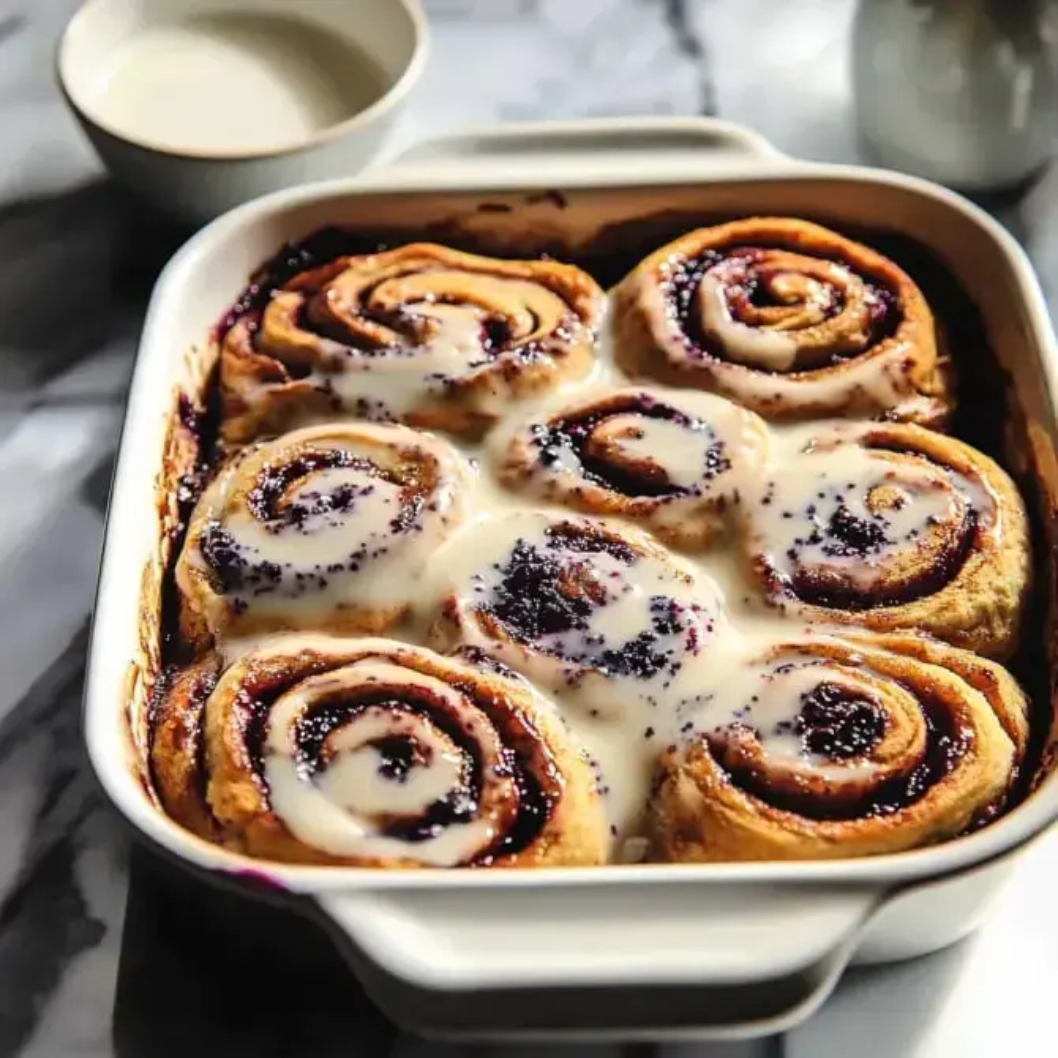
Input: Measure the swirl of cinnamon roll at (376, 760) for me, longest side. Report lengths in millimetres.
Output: 117 mm
